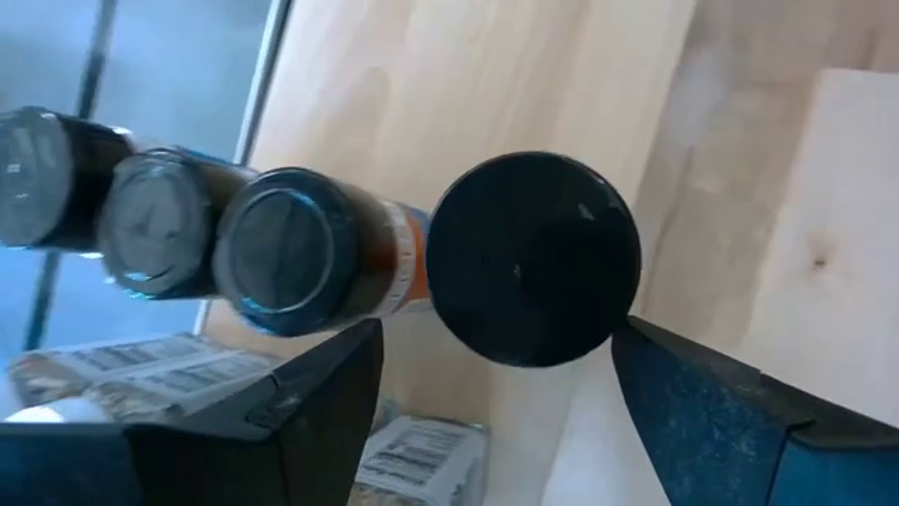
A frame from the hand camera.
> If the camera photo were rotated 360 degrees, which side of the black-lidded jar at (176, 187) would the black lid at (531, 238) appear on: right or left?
right
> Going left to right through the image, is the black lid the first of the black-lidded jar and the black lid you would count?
no
